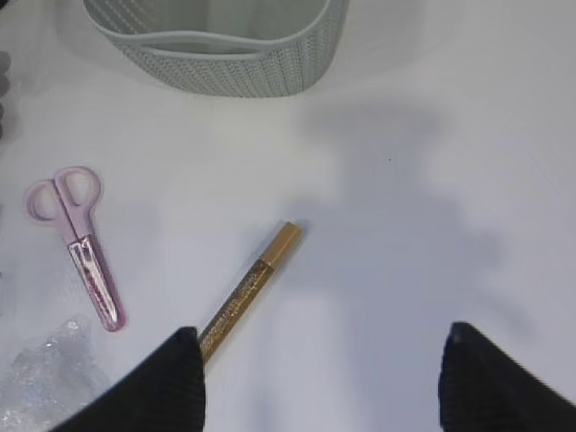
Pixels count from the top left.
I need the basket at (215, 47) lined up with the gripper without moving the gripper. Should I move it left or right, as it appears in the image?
right

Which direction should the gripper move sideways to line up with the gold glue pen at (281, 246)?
left

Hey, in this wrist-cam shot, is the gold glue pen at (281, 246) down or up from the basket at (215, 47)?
down

